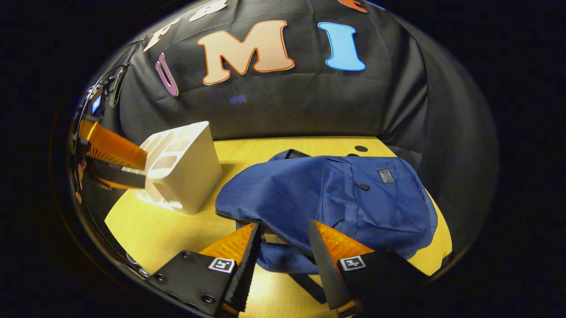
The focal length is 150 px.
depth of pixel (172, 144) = 0.32 meters.
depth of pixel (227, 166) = 0.45 meters.
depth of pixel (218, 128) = 0.60 meters.
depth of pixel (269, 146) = 0.54 meters.
